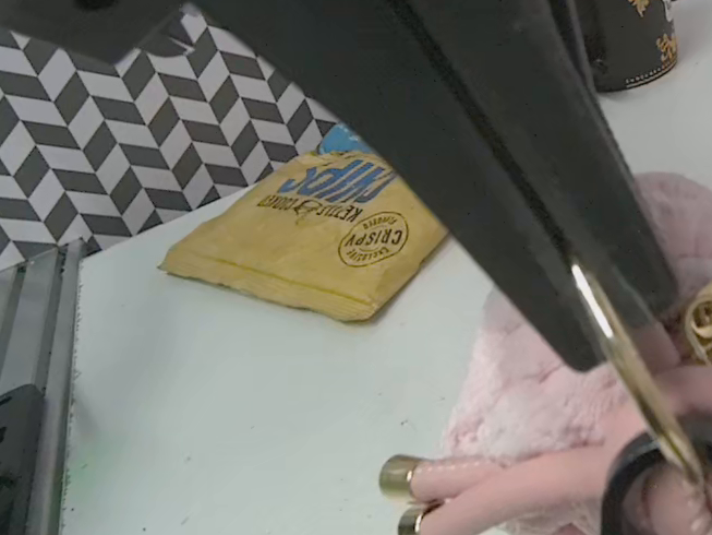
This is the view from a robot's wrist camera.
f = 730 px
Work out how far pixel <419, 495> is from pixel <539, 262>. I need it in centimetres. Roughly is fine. Somewhere around 7 centimetres.
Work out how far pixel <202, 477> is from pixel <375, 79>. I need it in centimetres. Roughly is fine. Somewhere around 32 centimetres.
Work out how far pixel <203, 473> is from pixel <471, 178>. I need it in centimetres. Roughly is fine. Somewhere around 32 centimetres.
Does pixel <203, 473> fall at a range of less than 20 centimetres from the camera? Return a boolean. False
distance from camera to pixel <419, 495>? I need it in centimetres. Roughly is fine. The depth is 16 centimetres.
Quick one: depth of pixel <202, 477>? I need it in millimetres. The depth is 377 millimetres.
